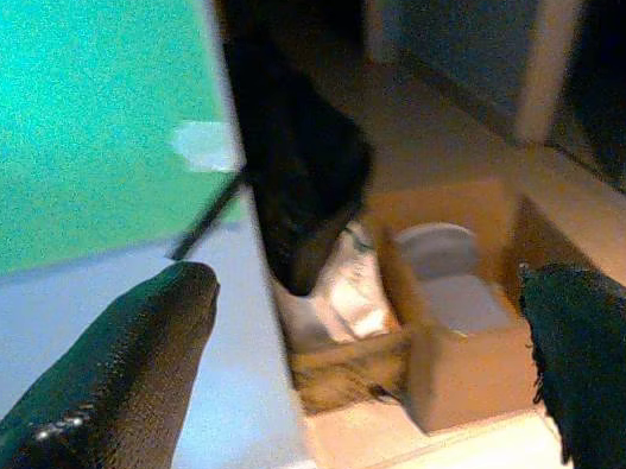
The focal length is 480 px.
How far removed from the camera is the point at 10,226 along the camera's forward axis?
382mm

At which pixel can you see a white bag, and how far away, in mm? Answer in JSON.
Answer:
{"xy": [335, 292], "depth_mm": 755}

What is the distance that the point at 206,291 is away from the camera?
0.098 m

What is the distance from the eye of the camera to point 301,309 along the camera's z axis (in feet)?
2.344

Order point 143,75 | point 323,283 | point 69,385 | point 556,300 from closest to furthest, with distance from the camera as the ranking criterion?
point 69,385
point 556,300
point 143,75
point 323,283

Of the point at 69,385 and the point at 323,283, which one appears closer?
the point at 69,385

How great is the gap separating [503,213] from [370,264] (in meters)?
0.320

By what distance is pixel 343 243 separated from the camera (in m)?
0.776

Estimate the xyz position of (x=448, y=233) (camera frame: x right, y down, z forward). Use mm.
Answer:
(253, -2, 889)

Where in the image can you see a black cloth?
(301, 181)

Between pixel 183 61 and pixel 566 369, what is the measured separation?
1.059 ft

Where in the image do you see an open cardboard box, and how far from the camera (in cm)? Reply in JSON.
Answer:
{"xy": [460, 311], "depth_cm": 83.9}

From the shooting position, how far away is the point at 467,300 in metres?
0.854

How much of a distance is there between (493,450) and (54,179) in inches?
30.28

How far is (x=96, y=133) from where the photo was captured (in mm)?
354

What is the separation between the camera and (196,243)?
0.434 m

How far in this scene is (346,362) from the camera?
79.9cm

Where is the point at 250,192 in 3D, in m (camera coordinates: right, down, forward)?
(-0.054, -0.036, 0.418)

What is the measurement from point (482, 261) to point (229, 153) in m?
0.727

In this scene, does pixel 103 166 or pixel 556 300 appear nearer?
pixel 556 300
